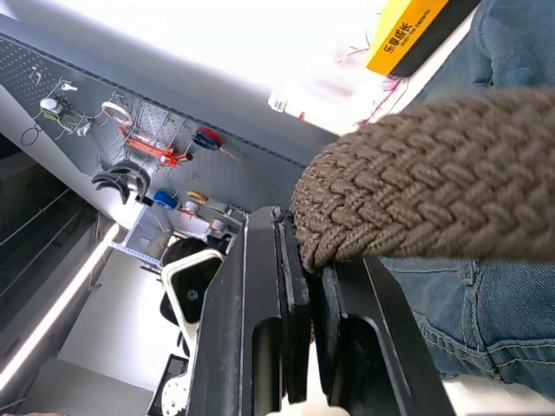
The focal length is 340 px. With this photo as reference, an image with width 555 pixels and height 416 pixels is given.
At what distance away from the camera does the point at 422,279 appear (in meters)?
0.31

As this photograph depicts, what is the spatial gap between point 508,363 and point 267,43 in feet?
2.62

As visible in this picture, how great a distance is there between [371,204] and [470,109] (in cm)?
2.3

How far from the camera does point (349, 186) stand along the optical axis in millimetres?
64

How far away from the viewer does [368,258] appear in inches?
2.70

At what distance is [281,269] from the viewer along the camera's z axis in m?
0.07

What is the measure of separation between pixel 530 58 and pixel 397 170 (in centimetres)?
30.8

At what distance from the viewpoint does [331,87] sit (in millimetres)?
816

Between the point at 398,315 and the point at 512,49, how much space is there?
34.4cm

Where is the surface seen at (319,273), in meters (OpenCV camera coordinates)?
(0.009, 0.014, 0.067)

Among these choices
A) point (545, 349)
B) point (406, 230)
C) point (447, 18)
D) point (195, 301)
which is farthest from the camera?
point (447, 18)

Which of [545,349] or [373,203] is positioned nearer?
[373,203]

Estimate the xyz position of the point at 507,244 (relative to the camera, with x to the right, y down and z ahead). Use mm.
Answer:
(39, 7, 56)

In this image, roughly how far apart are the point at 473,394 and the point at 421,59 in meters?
0.50

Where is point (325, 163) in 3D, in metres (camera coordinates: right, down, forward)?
(0.010, -0.009, 0.072)

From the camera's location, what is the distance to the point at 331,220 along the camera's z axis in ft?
0.21

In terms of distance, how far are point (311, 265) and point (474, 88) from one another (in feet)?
1.22

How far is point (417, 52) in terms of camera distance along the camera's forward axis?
53.8 centimetres

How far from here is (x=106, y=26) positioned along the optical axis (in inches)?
37.14

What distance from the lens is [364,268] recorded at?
0.07 meters

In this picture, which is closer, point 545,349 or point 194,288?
point 545,349

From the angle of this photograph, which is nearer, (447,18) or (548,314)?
(548,314)

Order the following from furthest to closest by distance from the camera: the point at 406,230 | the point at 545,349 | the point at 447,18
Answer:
the point at 447,18 → the point at 545,349 → the point at 406,230
